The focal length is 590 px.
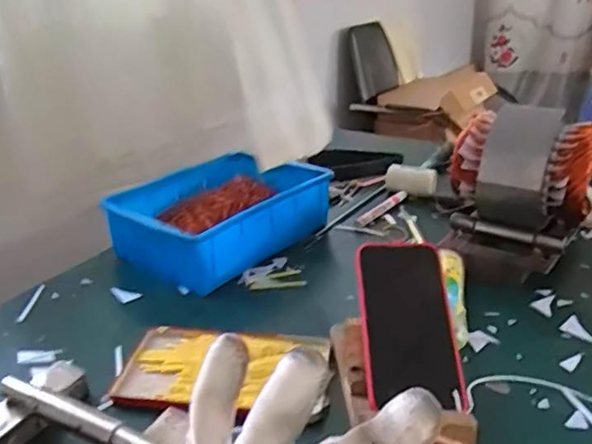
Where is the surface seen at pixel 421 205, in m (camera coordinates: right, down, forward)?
(0.198, -0.026, 0.946)

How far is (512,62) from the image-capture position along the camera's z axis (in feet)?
8.847

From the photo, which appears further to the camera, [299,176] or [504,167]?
[299,176]

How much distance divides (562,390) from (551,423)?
4.6 cm

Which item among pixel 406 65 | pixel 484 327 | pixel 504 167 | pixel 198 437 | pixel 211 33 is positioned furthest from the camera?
pixel 406 65

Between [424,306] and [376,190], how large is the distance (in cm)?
37.9

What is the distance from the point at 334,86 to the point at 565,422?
5.189 ft

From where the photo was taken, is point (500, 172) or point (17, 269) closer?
point (500, 172)

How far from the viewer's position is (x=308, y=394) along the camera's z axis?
0.190 metres

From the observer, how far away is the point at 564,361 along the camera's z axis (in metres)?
0.587

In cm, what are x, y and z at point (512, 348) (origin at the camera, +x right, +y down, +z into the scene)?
(22.0, 12.8, 61.0)

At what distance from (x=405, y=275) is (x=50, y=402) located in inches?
15.00

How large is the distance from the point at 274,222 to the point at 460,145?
25.8 centimetres

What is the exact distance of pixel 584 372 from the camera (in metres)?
0.574

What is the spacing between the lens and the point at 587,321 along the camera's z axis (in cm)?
64.5

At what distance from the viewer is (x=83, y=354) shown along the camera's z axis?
70.3 cm

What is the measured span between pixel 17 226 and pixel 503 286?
77.7 cm

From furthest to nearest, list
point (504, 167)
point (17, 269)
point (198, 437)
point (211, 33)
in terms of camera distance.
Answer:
point (211, 33) → point (17, 269) → point (504, 167) → point (198, 437)

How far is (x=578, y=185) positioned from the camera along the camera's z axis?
683 millimetres

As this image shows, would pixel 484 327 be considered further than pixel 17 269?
No

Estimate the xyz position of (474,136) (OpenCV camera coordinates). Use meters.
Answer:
(0.225, -0.108, 0.755)

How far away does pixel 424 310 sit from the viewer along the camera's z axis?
0.652 m

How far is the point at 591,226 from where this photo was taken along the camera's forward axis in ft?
2.741
